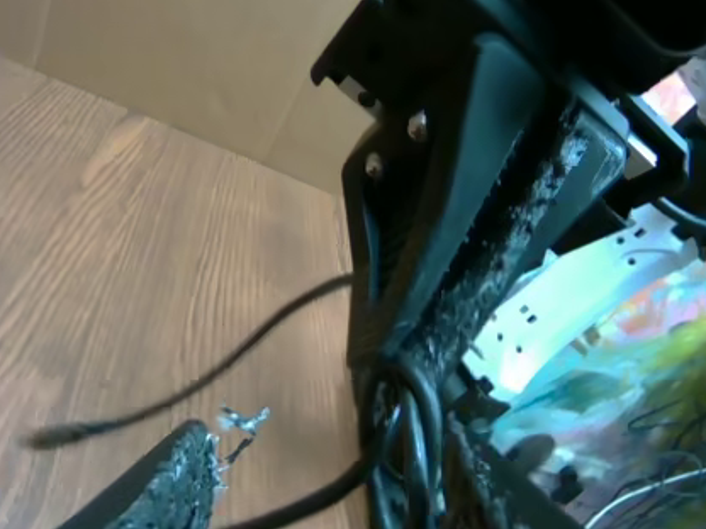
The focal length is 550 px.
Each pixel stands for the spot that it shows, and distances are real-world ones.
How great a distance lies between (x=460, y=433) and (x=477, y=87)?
2.96 inches

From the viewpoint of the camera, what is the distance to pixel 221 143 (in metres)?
0.921

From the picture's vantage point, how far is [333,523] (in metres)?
0.500

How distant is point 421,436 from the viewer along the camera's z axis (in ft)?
0.374

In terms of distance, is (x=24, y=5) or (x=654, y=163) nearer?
(x=654, y=163)

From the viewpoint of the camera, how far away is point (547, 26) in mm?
135

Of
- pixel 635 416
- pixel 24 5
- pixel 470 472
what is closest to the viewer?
pixel 470 472

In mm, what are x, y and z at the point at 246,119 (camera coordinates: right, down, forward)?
(-175, -239, 899)

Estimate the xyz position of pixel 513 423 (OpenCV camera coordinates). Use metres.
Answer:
(0.438, 0.433, 1.530)

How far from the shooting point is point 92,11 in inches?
30.79

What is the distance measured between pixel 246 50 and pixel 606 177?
31.39 inches

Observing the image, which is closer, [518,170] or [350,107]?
[518,170]

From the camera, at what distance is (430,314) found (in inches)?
4.69

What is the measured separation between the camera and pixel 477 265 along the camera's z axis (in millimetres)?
123

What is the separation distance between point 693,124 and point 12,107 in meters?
0.783

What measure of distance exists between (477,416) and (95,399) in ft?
1.061

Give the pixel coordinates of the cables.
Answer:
(414, 445)

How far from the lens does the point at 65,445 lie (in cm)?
42.9
